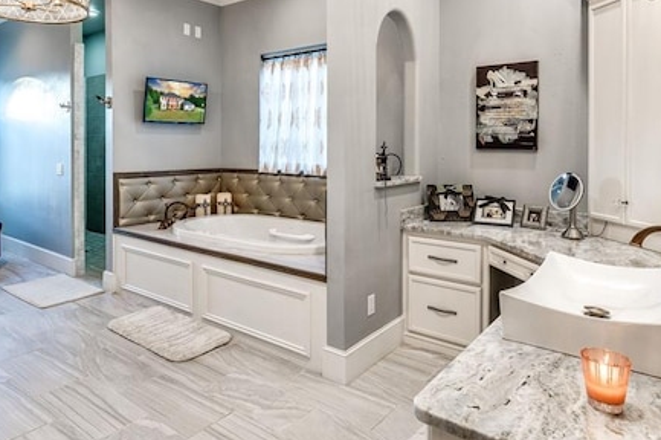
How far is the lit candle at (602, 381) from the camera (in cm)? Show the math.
Opposite edges: (606, 349), (606, 412)
Actual size ≈ 12.6 cm
Size in the image = 412 - 349 = 63 px
Focal length ≈ 470 px
Distance = focal length × actual size / size in the image = 470 × 12.6 / 63 = 94.0 cm
